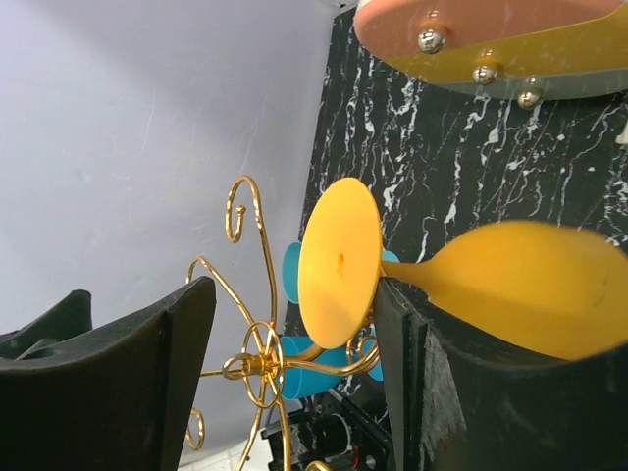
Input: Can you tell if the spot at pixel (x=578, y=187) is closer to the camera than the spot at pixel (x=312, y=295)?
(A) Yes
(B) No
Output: B
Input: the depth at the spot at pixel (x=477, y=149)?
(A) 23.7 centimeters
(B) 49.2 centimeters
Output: B
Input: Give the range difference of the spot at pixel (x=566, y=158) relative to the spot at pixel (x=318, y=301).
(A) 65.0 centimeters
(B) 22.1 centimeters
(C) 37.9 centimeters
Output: B
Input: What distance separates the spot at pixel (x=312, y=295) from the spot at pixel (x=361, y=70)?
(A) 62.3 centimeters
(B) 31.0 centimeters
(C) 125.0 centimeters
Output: A
